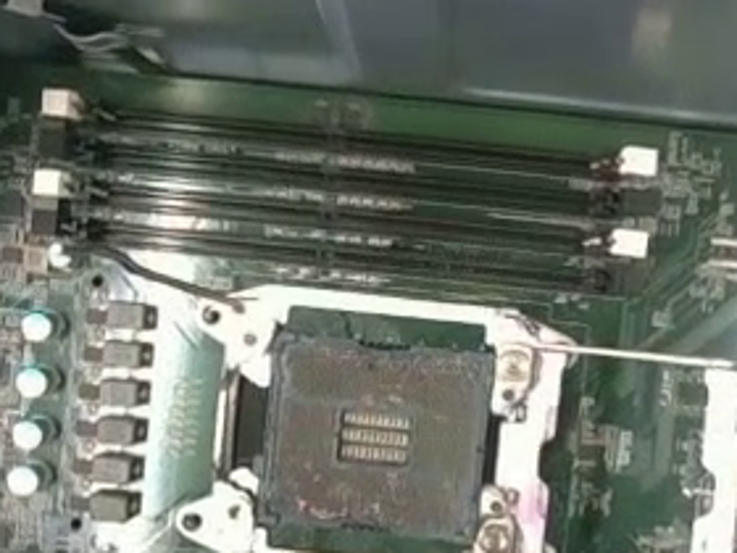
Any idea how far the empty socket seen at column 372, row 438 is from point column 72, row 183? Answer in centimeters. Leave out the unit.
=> 10.3
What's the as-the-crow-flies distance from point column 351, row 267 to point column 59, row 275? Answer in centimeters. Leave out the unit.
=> 8.0
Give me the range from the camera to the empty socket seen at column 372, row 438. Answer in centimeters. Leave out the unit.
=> 27.9
